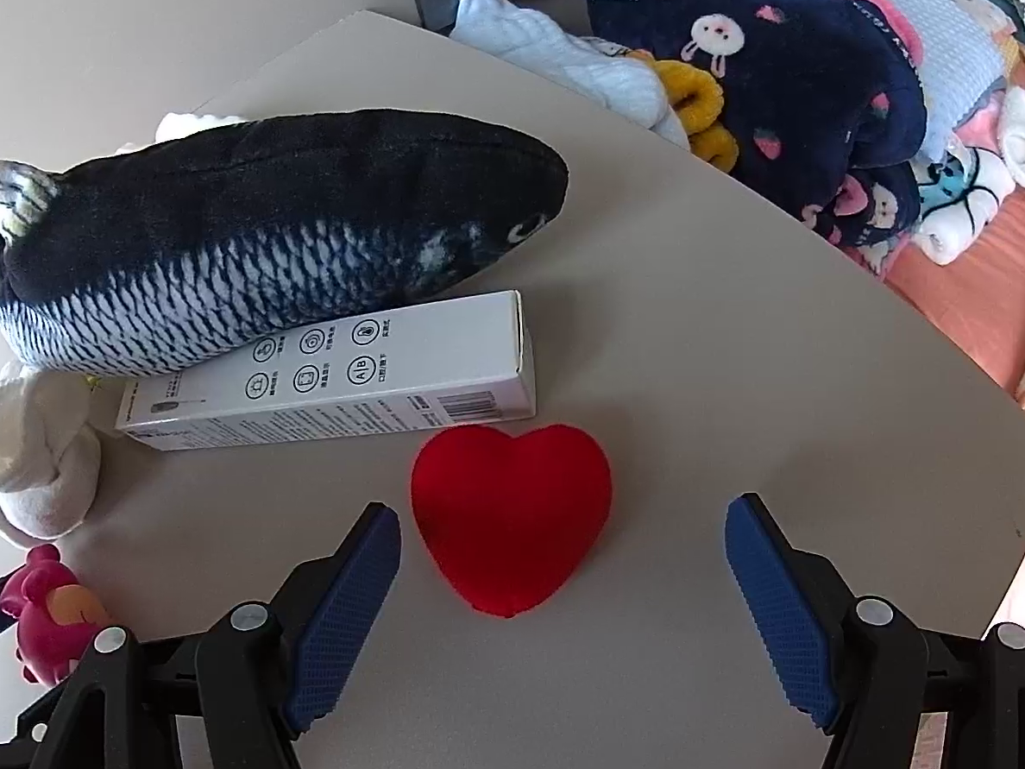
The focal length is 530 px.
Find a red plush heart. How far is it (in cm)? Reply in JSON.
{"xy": [512, 513], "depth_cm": 11.5}
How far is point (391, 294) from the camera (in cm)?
13.6
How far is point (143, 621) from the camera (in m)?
0.124
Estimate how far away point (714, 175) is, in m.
0.187
